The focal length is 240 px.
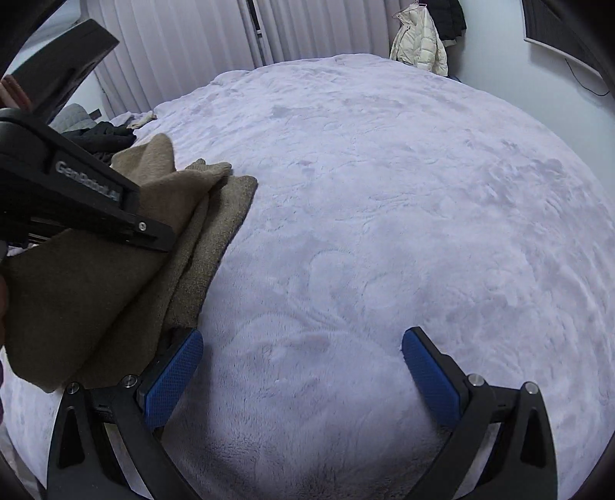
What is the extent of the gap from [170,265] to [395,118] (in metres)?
0.31

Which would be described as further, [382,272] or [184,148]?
[184,148]

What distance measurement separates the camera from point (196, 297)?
0.14 meters

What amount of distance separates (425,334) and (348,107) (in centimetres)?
32.9

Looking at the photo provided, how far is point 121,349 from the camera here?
98mm

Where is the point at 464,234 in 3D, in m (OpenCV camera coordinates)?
(0.110, -0.019, 0.131)

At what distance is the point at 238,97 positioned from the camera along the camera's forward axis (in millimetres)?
529

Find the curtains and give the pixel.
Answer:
(173, 50)

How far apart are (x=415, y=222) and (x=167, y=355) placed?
163 mm

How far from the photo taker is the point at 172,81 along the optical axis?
3.956 ft

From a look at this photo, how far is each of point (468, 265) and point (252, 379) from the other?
0.14 metres

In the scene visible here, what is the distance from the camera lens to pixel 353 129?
250 mm

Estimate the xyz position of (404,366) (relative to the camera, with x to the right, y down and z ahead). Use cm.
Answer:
(4.6, 4.6, 9.1)

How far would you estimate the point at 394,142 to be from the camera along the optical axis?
21.9 cm

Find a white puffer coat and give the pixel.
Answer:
(421, 42)

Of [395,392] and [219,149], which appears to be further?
[219,149]

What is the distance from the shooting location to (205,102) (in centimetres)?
60.3

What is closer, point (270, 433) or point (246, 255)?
point (270, 433)

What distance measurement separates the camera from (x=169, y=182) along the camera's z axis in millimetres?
129

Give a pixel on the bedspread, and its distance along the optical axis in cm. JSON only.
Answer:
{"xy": [384, 192], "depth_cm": 17.2}
